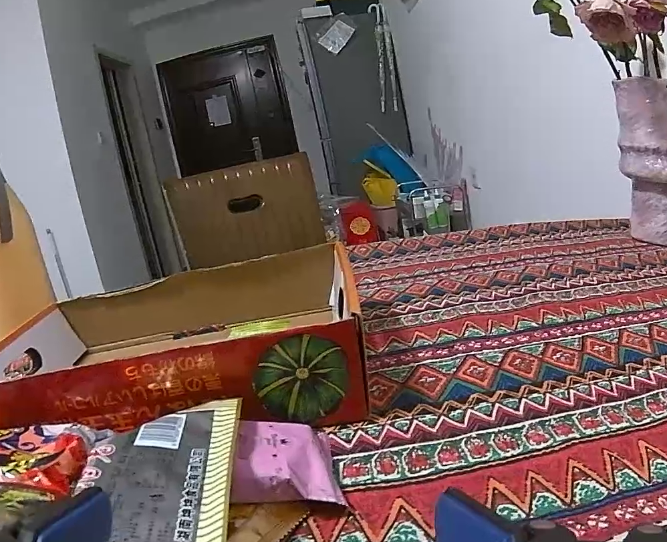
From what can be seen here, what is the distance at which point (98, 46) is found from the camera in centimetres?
316.3

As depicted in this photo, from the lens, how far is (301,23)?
112.62 inches

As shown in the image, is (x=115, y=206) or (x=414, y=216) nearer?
(x=414, y=216)

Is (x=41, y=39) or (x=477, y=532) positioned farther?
(x=41, y=39)

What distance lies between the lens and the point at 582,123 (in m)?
1.019

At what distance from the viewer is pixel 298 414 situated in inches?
11.47

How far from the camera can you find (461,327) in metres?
0.417

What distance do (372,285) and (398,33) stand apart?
250.2 cm

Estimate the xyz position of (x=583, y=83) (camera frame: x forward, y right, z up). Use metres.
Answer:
(0.966, 0.563, 0.447)

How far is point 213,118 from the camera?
4650 mm

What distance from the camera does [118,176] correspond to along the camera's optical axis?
3.251 meters

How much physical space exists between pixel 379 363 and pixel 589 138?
3.036 ft

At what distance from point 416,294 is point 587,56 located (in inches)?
31.53

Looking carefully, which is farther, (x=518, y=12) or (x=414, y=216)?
(x=414, y=216)

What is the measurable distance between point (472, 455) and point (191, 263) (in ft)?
3.537

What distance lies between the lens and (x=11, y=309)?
61.4 cm

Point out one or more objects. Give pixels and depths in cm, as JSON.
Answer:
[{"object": "pink packet", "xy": [281, 462], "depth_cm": 22.2}, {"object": "open red cardboard box", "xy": [167, 381], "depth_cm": 28.2}, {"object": "red bag", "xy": [13, 458], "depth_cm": 19.2}]

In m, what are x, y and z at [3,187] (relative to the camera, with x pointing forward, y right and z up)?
(0.572, -0.441, 0.138)
